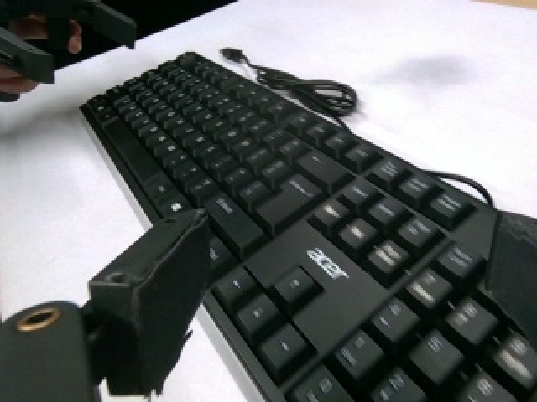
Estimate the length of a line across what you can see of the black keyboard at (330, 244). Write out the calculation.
True size ≈ 12.7 cm
Opposite edges: (213, 318), (436, 178)
Size in the image = √((436 - 213)² + (318 - 178)²) = 263 px
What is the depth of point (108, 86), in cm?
41.3
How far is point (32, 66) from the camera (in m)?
0.261
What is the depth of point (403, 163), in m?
0.199
